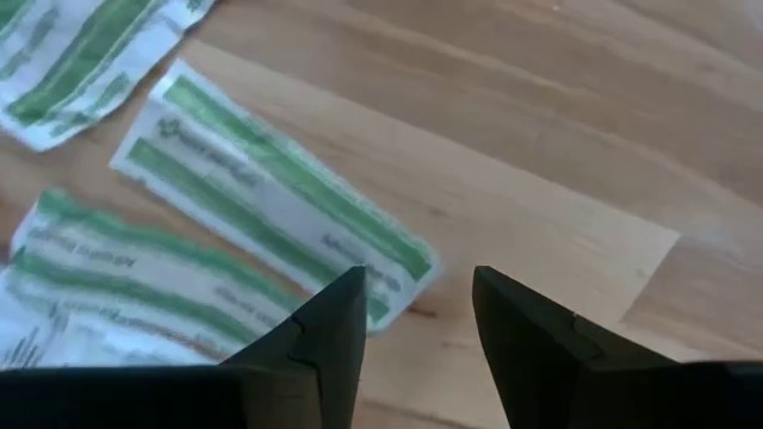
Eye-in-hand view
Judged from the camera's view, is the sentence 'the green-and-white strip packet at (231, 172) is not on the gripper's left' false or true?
False
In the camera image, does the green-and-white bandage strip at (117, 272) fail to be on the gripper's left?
No
